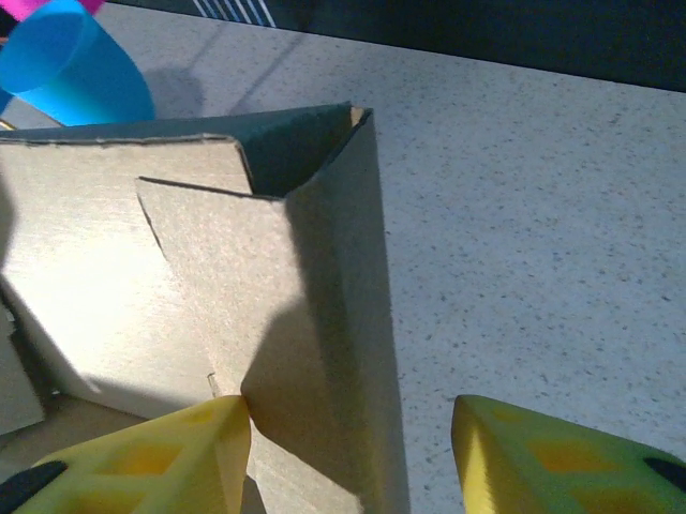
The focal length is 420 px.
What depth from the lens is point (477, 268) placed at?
32.1cm

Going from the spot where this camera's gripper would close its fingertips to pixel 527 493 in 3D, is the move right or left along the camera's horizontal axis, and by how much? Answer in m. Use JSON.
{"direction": "right", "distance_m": 0.024}

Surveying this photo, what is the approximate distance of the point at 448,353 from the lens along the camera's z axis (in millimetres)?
308

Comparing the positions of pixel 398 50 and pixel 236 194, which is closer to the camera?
pixel 236 194

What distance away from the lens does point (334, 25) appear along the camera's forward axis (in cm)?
42.7

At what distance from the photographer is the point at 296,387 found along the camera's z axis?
0.251ft

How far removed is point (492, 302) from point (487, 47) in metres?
0.225

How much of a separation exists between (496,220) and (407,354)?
12.6cm

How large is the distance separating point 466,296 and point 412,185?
0.107 metres

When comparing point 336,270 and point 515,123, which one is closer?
point 336,270

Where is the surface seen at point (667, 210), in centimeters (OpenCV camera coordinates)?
(22.8, -3.6, 29.3)

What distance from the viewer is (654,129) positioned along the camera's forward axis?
31.3 cm

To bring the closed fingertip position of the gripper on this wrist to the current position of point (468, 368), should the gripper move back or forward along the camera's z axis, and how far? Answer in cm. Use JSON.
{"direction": "forward", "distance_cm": 20.7}

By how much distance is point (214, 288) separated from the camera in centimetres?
7.6

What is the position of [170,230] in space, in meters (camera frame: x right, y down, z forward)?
(-0.031, -0.005, 0.075)

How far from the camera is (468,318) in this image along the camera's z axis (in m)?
0.311

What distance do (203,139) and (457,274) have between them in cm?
28.6

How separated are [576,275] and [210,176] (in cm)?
30.0

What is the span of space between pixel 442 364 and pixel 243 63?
391 mm

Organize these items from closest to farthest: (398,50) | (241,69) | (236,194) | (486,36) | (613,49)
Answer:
(236,194)
(613,49)
(486,36)
(398,50)
(241,69)

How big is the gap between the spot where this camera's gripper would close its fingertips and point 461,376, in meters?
0.228

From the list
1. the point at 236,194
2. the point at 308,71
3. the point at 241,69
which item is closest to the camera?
the point at 236,194

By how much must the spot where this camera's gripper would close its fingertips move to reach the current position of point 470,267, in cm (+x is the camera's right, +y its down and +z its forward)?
(9.5, -3.0, 23.0)

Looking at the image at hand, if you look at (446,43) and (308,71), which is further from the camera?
(308,71)

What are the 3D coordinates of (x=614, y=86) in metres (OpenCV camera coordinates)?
(0.217, -0.141, 0.334)

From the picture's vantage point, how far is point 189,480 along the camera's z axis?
6.1 cm

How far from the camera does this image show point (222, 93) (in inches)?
18.44
